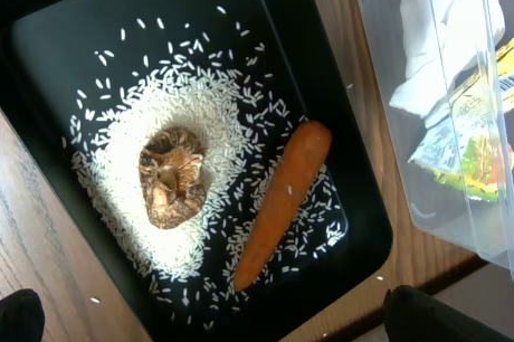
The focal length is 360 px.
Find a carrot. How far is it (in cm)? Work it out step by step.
Pixel: (300, 162)
Opposite edges: (233, 287), (321, 124)
Size in pixels = sqrt((321 - 233)^2 + (287 - 124)^2) = 185 px
Real size ≈ 13.5 cm
Distance = focal length * real size / size in pixels = 360 * 13.5 / 185 = 26.3 cm
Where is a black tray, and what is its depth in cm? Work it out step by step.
Pixel: (270, 0)
Opposite edges: (64, 204), (324, 34)
Size in pixels = sqrt((324 - 64)^2 + (204 - 34)^2) = 311 px
Real size ≈ 19.6 cm
Distance = focal length * real size / size in pixels = 360 * 19.6 / 311 = 22.7 cm
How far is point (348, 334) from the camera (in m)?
0.332
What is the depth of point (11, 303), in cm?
8.2
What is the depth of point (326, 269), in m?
0.301
